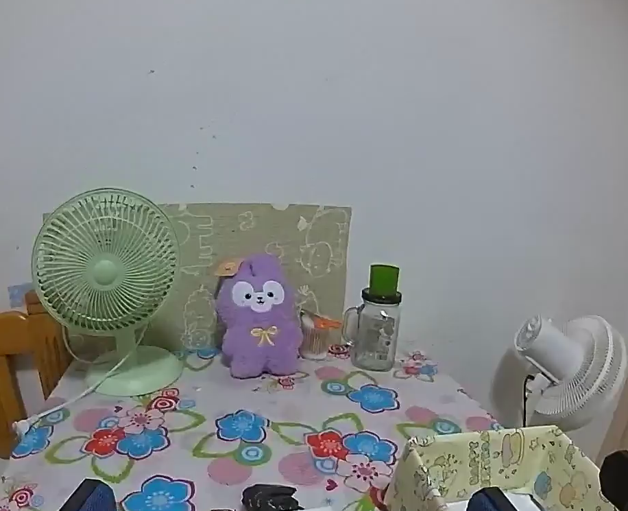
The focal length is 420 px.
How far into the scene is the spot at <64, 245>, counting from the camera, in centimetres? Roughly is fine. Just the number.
50
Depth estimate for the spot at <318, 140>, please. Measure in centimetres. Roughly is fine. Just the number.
79
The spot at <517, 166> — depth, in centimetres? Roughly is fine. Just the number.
91
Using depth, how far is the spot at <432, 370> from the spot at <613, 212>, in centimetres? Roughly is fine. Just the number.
79
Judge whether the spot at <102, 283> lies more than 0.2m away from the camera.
yes
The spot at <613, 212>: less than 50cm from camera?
no
